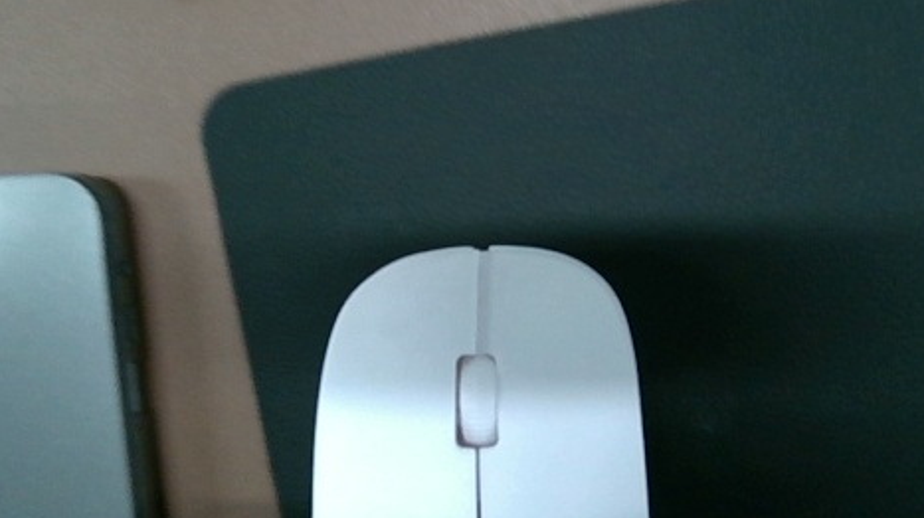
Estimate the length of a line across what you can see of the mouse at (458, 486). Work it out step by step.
Physical size ≈ 5.8 cm
Edges: (312, 490), (645, 483)
Apparent size = √((645 − 312)² + (490 − 483)²) = 333 px
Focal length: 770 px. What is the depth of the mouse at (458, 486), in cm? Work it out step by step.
Depth = focal length × physical size ÷ apparent size = 770 × 5.8 ÷ 333 = 13.4 cm
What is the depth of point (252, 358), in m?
0.17
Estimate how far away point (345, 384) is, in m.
0.14
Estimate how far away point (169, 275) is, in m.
0.17
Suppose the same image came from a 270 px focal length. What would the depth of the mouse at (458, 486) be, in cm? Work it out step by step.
Depth = focal length × physical size ÷ apparent size = 270 × 5.8 ÷ 333 = 4.7 cm
